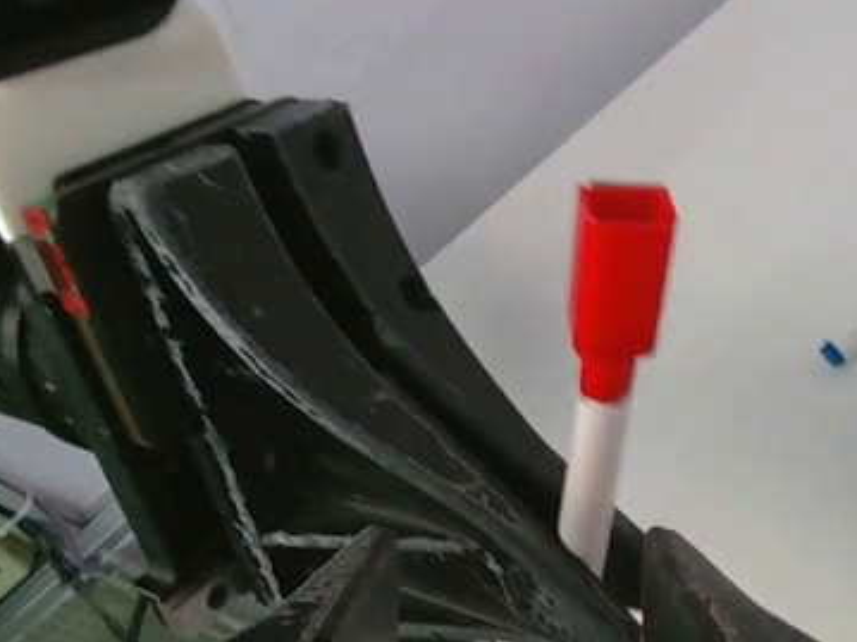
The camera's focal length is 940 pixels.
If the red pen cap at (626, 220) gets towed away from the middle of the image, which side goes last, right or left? left
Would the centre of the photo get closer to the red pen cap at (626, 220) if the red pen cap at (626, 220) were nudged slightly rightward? no
